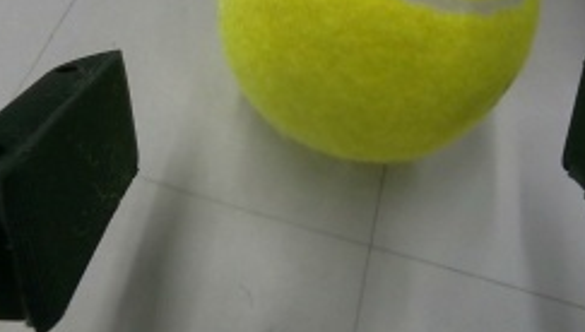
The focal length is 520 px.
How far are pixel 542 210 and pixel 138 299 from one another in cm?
10.3

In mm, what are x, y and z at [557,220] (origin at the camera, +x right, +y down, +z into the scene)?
(70, 14, 136)

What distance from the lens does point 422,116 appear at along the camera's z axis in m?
0.089

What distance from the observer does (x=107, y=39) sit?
138 mm

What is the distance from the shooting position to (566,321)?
12.5cm

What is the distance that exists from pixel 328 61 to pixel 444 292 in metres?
0.067

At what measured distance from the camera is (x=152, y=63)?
13.7 cm

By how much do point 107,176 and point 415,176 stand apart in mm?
81

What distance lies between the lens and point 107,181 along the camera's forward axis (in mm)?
81

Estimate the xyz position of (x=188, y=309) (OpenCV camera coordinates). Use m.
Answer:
(-0.022, 0.030, 0.114)

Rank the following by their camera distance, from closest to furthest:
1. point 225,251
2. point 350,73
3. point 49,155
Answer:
point 49,155
point 350,73
point 225,251

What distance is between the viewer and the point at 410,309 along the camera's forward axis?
0.121 metres

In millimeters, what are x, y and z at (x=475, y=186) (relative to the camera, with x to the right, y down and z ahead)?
(48, 5, 137)

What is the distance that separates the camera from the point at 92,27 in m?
0.139

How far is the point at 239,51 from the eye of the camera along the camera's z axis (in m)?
0.096

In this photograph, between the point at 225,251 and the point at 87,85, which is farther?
the point at 225,251

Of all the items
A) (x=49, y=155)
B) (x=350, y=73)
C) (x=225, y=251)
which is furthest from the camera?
(x=225, y=251)

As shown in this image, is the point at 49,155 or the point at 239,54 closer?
the point at 49,155

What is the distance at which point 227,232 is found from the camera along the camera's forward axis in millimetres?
122

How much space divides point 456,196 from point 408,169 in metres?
0.014

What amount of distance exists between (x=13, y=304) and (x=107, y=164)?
23 mm

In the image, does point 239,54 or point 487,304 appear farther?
point 487,304

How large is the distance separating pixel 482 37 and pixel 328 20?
25 millimetres
